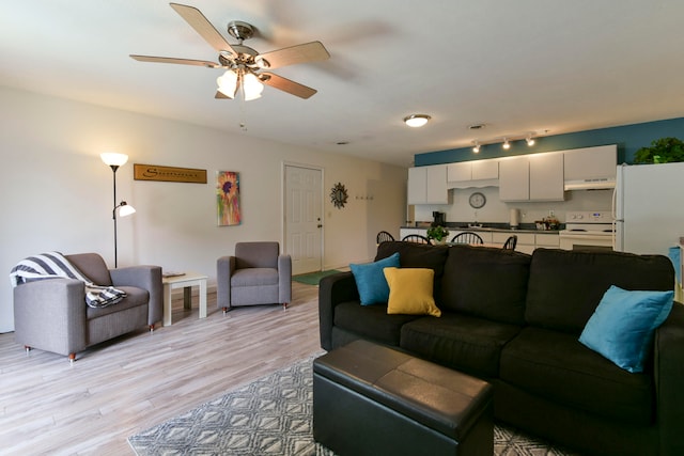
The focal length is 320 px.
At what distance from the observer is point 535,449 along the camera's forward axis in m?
1.62

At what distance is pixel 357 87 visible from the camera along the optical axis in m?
3.11

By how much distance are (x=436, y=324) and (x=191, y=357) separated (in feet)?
6.53

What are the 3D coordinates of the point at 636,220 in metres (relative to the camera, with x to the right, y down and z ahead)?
(2.84, -0.07, 3.11)

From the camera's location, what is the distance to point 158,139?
4156 mm

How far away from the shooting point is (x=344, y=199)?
6.73 m

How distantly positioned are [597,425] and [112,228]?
4.62m

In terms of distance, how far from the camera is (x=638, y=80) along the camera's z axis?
2953 mm

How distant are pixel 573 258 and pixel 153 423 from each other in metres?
2.70

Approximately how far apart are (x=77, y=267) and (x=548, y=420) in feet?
13.0

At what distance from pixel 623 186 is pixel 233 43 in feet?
12.3

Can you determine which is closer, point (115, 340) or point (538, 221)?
point (115, 340)

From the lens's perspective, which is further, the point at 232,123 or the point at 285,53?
the point at 232,123

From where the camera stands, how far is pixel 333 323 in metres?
2.53

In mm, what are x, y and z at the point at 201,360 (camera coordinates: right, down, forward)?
(-1134, 1069, 2602)

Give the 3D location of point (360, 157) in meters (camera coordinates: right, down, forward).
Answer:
(0.40, -1.53, 6.98)

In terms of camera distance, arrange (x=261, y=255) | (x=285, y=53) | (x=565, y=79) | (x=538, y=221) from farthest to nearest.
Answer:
(x=538, y=221) > (x=261, y=255) > (x=565, y=79) > (x=285, y=53)

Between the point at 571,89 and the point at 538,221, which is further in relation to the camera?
the point at 538,221

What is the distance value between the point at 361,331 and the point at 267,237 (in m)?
3.41

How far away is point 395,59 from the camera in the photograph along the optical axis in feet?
8.40

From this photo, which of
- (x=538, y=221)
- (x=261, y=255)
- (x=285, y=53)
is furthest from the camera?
(x=538, y=221)

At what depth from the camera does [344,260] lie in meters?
6.87

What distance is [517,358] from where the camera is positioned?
166 centimetres
